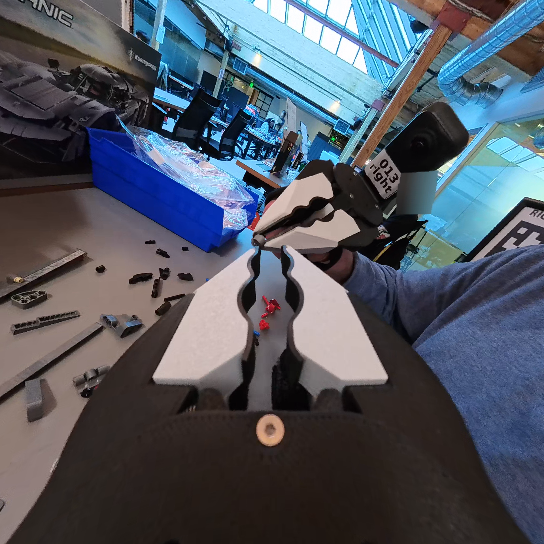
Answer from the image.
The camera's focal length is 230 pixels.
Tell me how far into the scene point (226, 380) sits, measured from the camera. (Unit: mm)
68 millimeters
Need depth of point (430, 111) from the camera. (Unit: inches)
6.7 inches
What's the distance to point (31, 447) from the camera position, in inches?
6.3 inches
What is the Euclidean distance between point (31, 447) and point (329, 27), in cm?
708.7 centimeters
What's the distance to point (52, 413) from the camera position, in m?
0.178 meters
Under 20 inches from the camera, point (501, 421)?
yes
